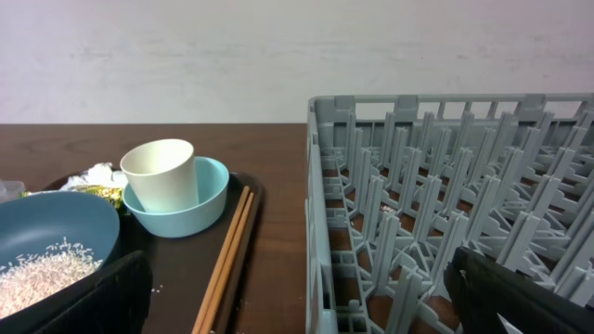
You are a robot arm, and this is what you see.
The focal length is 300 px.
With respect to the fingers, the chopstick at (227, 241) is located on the left.
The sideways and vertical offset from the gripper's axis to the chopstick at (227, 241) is 74 mm to the left and 141 mm down.
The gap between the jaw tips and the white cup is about 298 mm.
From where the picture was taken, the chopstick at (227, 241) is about 328 mm away.
